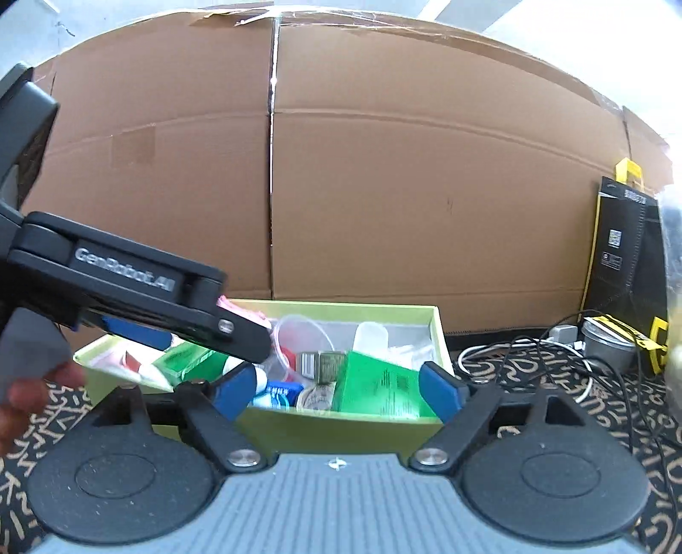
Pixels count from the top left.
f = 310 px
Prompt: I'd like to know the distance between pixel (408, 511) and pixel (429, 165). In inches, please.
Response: About 14.9 inches

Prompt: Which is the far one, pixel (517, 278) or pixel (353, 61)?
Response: Pixel (517, 278)

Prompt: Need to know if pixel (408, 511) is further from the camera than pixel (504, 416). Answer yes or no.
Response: No

